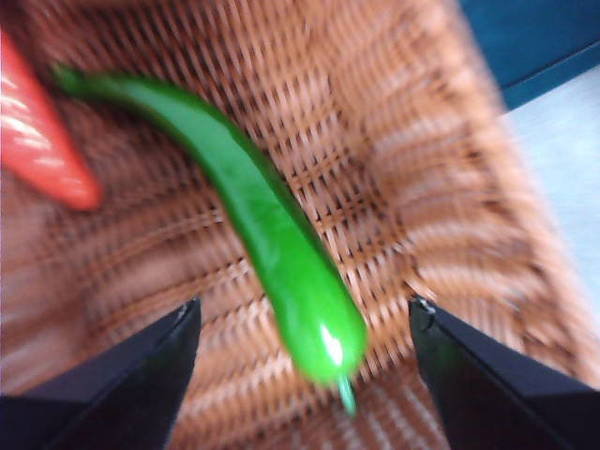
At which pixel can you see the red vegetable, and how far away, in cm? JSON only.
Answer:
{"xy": [37, 141], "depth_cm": 15.9}

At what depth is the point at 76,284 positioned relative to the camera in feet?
0.585

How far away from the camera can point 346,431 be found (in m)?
0.178

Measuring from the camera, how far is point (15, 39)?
159mm

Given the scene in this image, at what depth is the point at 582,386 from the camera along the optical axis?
0.260 feet

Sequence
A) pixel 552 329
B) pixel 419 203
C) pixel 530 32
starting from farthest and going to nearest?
pixel 530 32
pixel 419 203
pixel 552 329

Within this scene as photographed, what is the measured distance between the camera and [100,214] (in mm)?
185

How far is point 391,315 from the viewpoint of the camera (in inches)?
7.70

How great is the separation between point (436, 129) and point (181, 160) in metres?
0.109

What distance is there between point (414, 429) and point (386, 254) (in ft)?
0.239

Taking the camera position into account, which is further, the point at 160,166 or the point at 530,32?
the point at 530,32

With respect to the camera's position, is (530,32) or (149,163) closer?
(149,163)

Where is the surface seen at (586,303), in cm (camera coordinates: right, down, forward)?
(13.9, 3.9, 21.3)

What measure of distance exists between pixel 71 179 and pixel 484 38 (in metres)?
0.199

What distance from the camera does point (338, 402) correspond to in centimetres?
19.1

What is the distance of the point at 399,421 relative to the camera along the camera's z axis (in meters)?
0.172

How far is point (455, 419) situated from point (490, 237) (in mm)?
74

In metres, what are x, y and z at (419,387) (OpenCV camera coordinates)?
(0.048, 0.069, 0.182)
